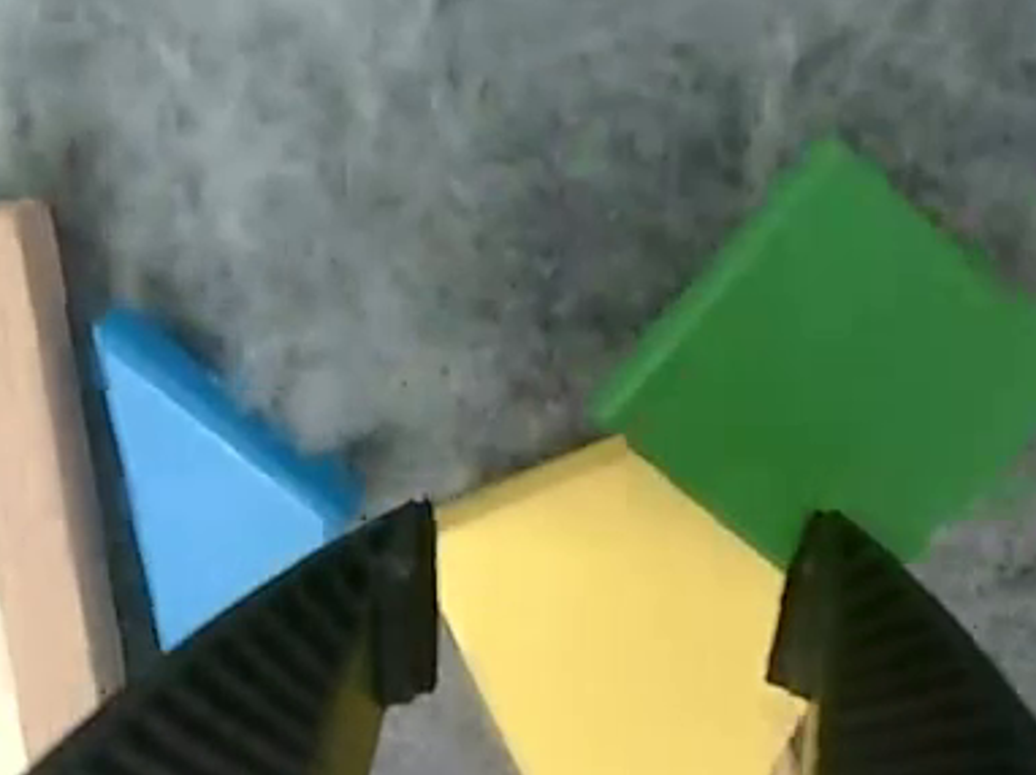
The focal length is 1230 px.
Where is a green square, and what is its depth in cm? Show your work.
Pixel: (850, 350)
Edge pixels: (726, 523), (962, 244)
Apparent size = sqrt((962 - 726)^2 + (523 - 244)^2) = 365 px
Physical size ≈ 3.7 cm
Distance from the camera = focal length * physical size / apparent size = 1230 * 3.7 / 365 = 12.5 cm
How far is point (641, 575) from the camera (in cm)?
13.7
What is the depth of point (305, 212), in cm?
13.3
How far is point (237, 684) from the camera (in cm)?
9.7
